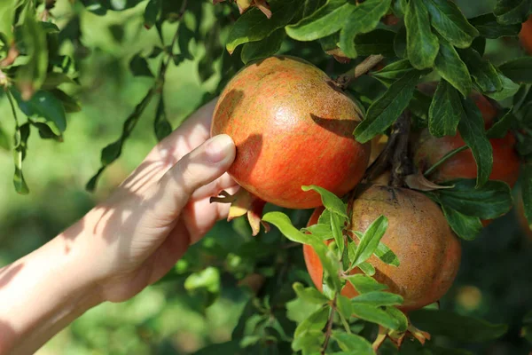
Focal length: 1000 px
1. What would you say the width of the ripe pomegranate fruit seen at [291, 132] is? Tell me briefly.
roughly 88 mm
